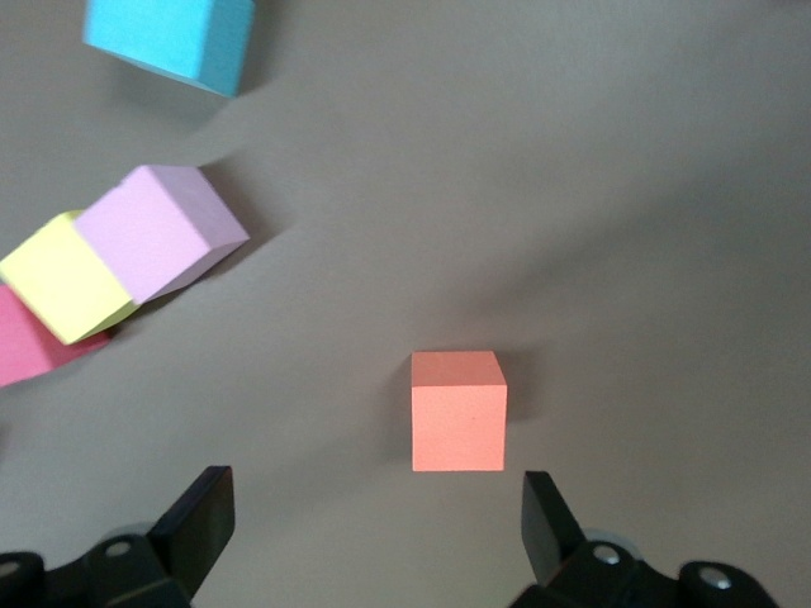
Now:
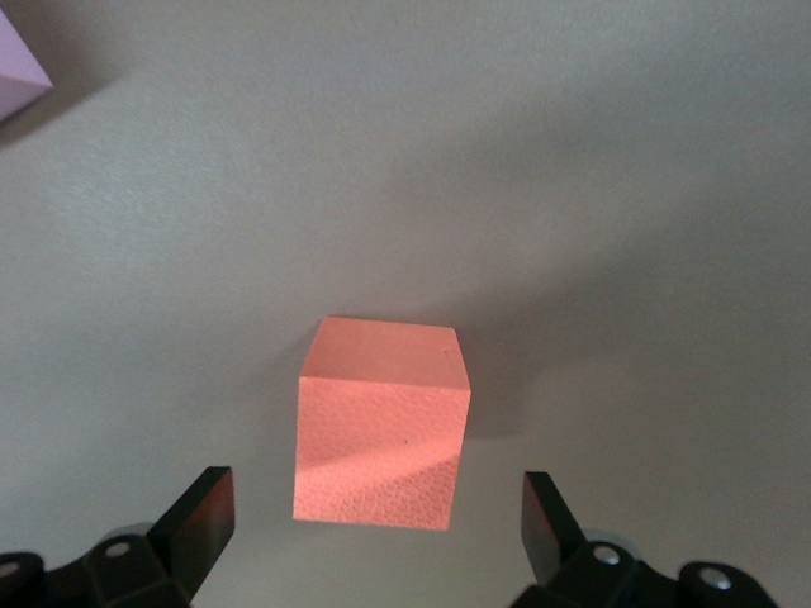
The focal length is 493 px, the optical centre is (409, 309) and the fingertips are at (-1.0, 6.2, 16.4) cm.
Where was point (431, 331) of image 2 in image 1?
[479, 354]
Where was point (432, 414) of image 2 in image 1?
[486, 401]
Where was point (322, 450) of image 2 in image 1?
[426, 427]
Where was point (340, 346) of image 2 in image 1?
[427, 368]
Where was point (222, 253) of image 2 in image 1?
[347, 321]
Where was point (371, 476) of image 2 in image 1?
[455, 440]
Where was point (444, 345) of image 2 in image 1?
[488, 361]
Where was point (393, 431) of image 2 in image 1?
[464, 412]
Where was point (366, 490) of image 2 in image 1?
[453, 449]
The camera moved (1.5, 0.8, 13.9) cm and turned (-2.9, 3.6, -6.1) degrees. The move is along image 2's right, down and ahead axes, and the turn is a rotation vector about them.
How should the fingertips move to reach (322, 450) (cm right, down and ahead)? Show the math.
Match in image 1: (426, 427)
Lens distortion: small
With the camera's turn undone = (426, 427) rotated by (2.9, -3.6, 6.1) degrees = (384, 400)
Shift in x = 384 - 322 = 62 px
Pixels from centre = 384 - 409 = -25 px
Depth = (focal length × move right - pixels from centre × move ahead) / shift = (493 × 1.5 - (-25) × 13.9) / 62 = (739.5 - (-347.5)) / 62 = 1087 / 62 = 17.5 cm
Right of the camera = (x - centre x) × depth / focal length = (322 - 409) × 17.5 / 493 = -3.1 cm
Down from the camera = (y - centre y) × depth / focal length = (450 - 309) × 17.5 / 493 = 5.0 cm
From the fingertips = (right, down, depth) - fingertips = (-3.1, 5.0, 17.5) - (-1.0, 6.2, 16.4) = (-2.1, -1.2, 1.1) cm
Between the fingers? maybe
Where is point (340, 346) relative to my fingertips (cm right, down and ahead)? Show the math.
Match in image 1: (427, 368)
Lens distortion: small
With the camera's turn undone = (427, 368) rotated by (2.9, -3.6, 6.1) degrees = (391, 343)
Shift in x = 391 - 340 = 51 px
Pixels from centre = 391 - 409 = -18 px
Depth = (focal length × move right - pixels from centre × move ahead) / shift = (493 × 1.5 - (-18) × 13.9) / 51 = (739.5 - (-250.2)) / 51 = 989.7 / 51 = 19.4 cm
Right of the camera = (x - centre x) × depth / focal length = (340 - 409) × 19.4 / 493 = -2.7 cm
Down from the camera = (y - centre y) × depth / focal length = (346 - 309) × 19.4 / 493 = 1.5 cm
From the fingertips = (right, down, depth) - fingertips = (-2.7, 1.5, 19.4) - (-1.0, 6.2, 16.4) = (-1.7, -4.7, 3.0) cm
Between the fingers? no
